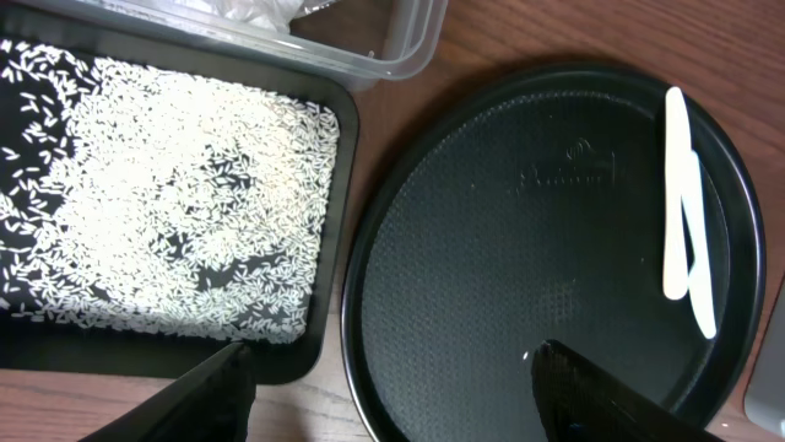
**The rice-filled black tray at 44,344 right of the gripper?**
no

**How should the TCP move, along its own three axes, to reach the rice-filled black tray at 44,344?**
left 212 mm, down 99 mm, forward 110 mm

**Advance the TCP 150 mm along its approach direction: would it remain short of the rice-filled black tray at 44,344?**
no

